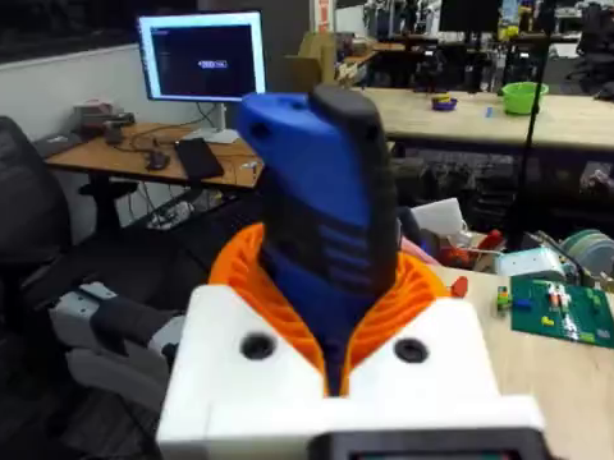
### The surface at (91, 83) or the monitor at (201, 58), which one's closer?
monitor at (201, 58)

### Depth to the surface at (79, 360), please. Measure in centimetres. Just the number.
55.8

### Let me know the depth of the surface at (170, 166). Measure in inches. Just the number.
72.2

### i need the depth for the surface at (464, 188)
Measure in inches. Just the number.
115.0

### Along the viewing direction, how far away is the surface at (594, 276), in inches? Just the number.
40.7

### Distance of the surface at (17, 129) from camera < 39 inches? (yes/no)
No

